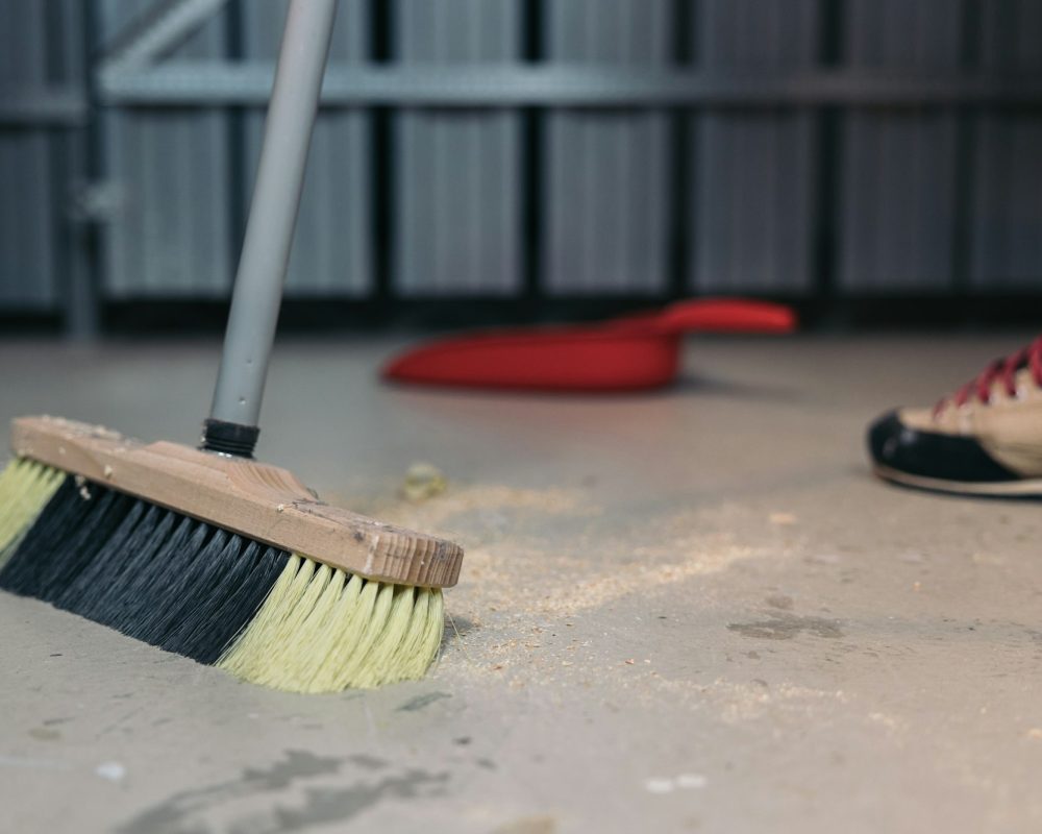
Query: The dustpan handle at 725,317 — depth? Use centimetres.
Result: about 150 centimetres
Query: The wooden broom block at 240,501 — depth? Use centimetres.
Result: about 88 centimetres
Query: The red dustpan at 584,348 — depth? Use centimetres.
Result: about 164 centimetres
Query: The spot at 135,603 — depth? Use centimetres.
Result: about 90 centimetres
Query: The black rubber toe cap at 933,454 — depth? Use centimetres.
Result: about 118 centimetres
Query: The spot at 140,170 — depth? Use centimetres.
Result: about 229 centimetres
